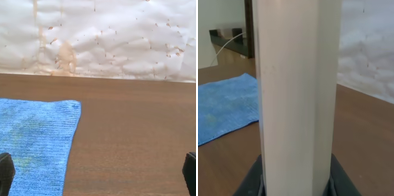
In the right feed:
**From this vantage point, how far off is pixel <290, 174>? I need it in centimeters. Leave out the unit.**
6.6

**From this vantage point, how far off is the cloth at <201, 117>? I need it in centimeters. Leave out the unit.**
45.0

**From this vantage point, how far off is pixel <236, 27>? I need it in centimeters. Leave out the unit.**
179.4

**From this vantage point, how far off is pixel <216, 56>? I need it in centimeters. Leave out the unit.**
176.7

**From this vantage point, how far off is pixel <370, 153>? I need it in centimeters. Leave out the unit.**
33.9

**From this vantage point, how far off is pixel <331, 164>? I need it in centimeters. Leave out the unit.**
8.7

